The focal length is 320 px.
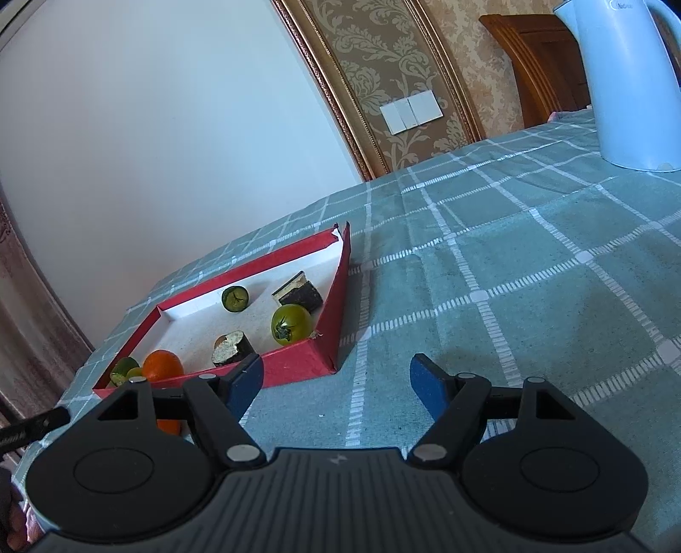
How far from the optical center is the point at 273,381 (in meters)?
0.212

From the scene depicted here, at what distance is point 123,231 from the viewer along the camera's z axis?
859 millimetres

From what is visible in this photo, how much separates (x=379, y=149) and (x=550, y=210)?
0.640 m

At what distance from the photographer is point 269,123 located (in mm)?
813

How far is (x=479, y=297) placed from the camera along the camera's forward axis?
0.662 ft

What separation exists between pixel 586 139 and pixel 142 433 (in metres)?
0.593

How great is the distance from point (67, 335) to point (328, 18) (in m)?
1.399

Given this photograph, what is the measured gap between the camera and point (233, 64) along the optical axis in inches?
28.50

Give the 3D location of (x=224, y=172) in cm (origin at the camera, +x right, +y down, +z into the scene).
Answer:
(-33.2, -32.7, 85.0)

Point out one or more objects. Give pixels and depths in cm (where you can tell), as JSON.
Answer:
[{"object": "green tomato", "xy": [290, 323], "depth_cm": 23.1}, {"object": "white kettle", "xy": [617, 85]}]

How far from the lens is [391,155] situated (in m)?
0.818

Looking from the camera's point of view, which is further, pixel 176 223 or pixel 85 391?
pixel 176 223

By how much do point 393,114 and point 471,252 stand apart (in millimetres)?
679

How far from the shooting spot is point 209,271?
1.941ft

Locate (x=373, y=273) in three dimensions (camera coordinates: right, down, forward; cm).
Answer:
(3.3, -1.0, 29.8)

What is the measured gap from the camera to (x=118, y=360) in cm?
33.2

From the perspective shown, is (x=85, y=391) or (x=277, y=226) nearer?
(x=85, y=391)

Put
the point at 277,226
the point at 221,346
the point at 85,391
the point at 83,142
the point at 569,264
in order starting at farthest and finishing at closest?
the point at 83,142 → the point at 277,226 → the point at 85,391 → the point at 221,346 → the point at 569,264
